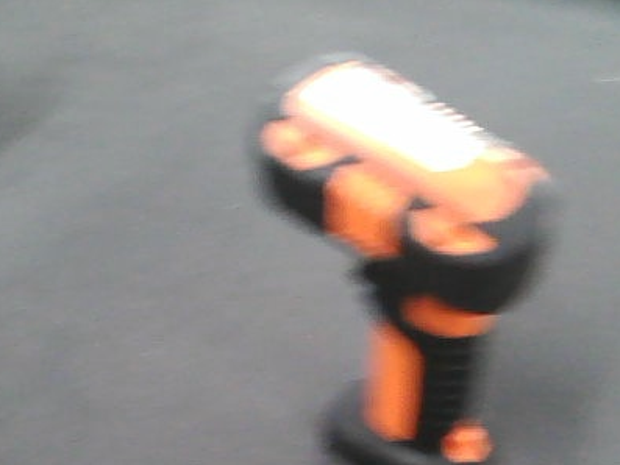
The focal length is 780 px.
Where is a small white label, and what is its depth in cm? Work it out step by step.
Position in the image: (377, 105)
Edge pixels: (318, 78), (478, 155)
Apparent size = √((478 - 318)² + (155 - 78)²) = 178 px
Real size ≈ 6.1 cm
Distance = focal length × real size / apparent size = 780 × 6.1 / 178 = 26.7 cm
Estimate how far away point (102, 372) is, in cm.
43.5
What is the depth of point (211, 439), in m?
0.396
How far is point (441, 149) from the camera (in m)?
0.257
